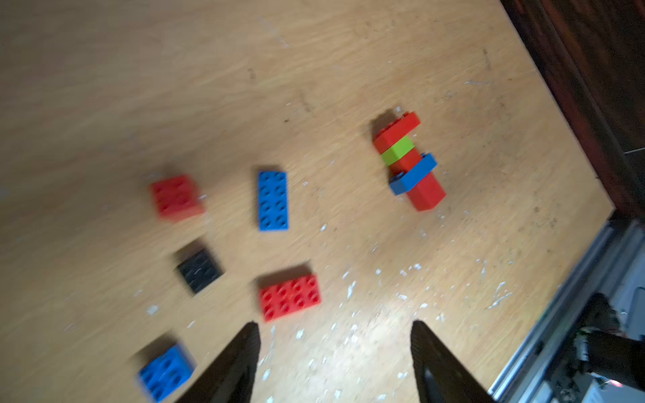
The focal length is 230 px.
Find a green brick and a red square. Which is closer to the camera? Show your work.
Green brick: at (395, 153), depth ≈ 29.9 cm
Red square: at (178, 203), depth ≈ 20.8 cm
Comparison: 20.8 < 29.9
Answer: red square
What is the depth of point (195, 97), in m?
0.260
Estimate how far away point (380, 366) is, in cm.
28.3
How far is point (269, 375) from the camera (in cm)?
24.4
